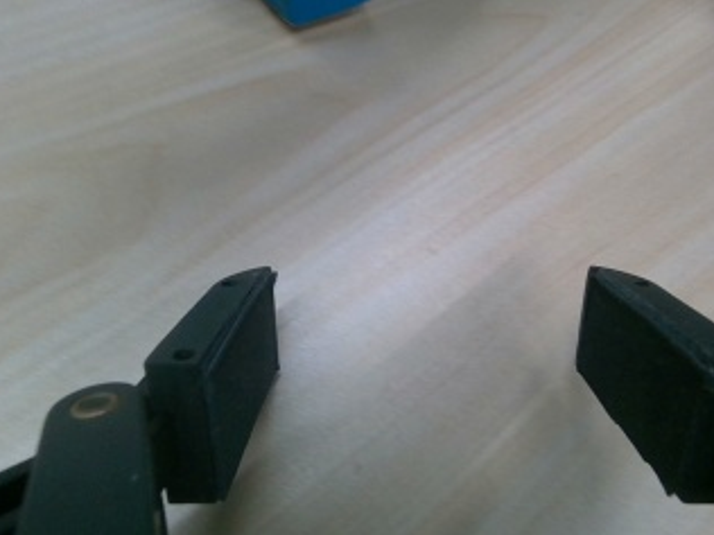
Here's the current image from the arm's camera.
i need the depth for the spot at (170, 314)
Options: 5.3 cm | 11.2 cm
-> 11.2 cm
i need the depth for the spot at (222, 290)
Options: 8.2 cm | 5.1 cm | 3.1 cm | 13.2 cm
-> 8.2 cm
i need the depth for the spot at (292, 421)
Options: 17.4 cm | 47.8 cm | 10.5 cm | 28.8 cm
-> 10.5 cm
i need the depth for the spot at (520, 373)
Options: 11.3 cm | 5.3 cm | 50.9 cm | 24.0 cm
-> 11.3 cm
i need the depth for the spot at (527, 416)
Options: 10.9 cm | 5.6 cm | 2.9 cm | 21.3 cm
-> 10.9 cm
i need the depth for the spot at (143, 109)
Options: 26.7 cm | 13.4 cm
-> 13.4 cm
